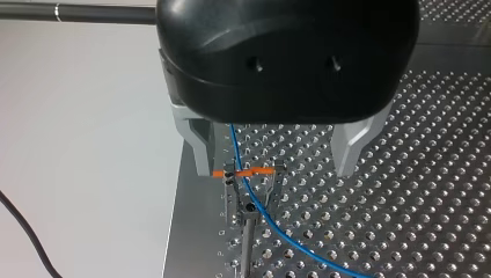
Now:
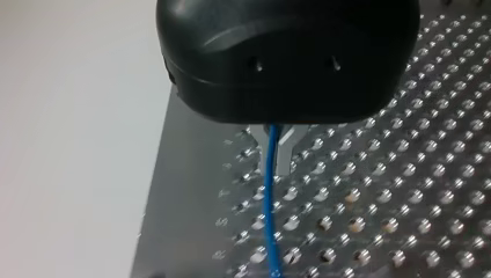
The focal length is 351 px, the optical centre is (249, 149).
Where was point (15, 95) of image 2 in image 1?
[81, 118]
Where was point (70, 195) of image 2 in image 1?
[128, 181]
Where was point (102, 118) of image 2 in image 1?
[143, 135]
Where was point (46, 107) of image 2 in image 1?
[104, 127]
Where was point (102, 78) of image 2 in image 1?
[140, 108]
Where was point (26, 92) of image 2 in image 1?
[88, 116]
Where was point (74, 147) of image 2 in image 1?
[127, 153]
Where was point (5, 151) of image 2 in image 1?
[80, 154]
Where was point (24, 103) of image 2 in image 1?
[88, 124]
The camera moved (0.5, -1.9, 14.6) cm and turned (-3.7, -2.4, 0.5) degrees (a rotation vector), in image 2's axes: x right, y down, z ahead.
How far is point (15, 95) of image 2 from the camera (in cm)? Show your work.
In image 1: (81, 118)
Lens distortion: small
Corrected for the turn = (81, 118) rotated by (3.7, 2.4, -0.5) degrees = (97, 97)
Disparity in x = 97 − 15 = 82 px
Pixels from centre = 97 − 249 = -152 px
Depth = (focal length × move right − pixels from centre × move ahead) ÷ disparity = (351 × 0.5 − (-152) × 14.6) ÷ 82 = (175.5 − (-2219.2)) ÷ 82 = 2394.7 ÷ 82 = 29.2 cm
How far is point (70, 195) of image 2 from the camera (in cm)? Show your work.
In image 1: (128, 181)
Lens distortion: small
Corrected for the turn = (128, 181) rotated by (3.7, 2.4, -0.5) degrees = (145, 159)
Disparity in x = 145 − 70 = 75 px
Pixels from centre = 145 − 249 = -104 px
Depth = (focal length × move right − pixels from centre × move ahead) ÷ disparity = (351 × 0.5 − (-104) × 14.6) ÷ 75 = (175.5 − (-1518.4)) ÷ 75 = 1693.9 ÷ 75 = 22.6 cm
